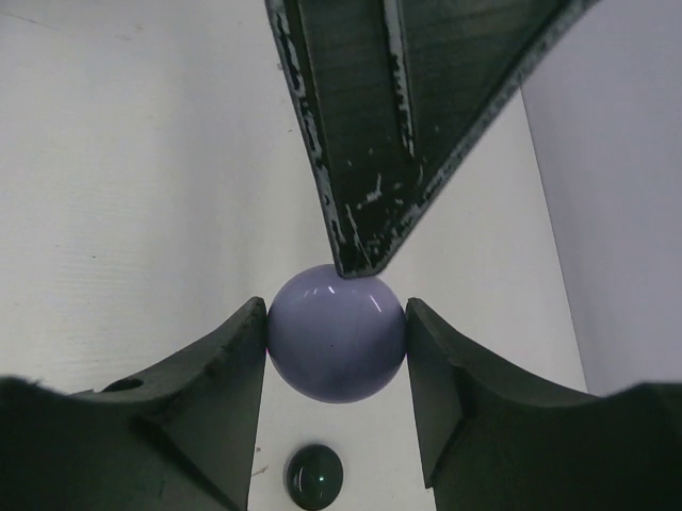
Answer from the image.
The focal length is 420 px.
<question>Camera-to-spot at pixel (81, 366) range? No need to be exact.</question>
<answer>About 29 cm.</answer>
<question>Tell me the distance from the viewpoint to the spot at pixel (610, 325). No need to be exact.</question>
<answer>About 57 cm.</answer>
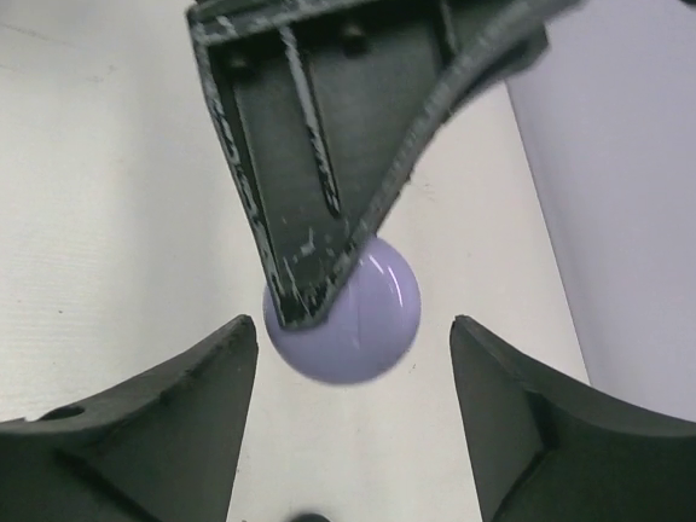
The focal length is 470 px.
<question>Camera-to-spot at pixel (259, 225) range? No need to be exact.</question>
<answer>About 13 cm.</answer>
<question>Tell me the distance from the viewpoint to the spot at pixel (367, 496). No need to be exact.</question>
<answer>About 39 cm.</answer>
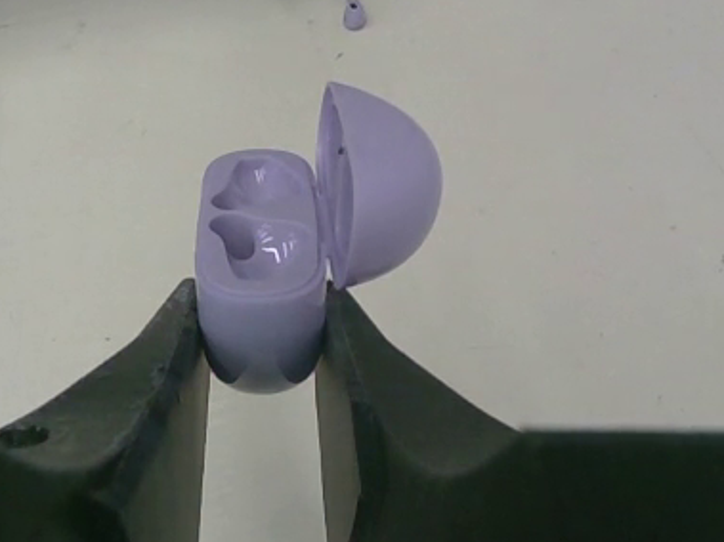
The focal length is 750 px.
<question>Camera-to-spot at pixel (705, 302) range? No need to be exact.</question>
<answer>About 38 cm.</answer>
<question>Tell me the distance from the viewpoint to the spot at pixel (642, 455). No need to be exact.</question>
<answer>About 4 cm.</answer>
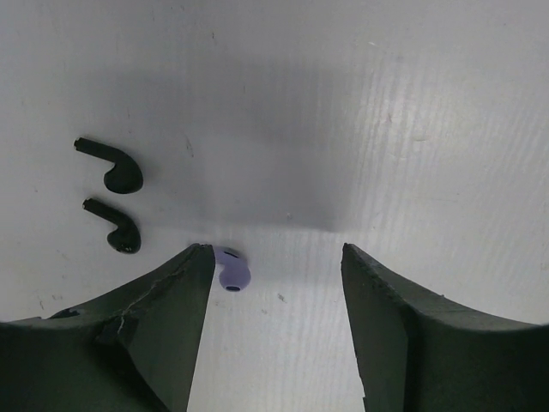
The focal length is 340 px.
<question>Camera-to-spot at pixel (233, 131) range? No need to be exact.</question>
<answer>About 14 cm.</answer>
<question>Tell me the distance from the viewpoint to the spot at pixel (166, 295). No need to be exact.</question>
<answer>About 9 cm.</answer>
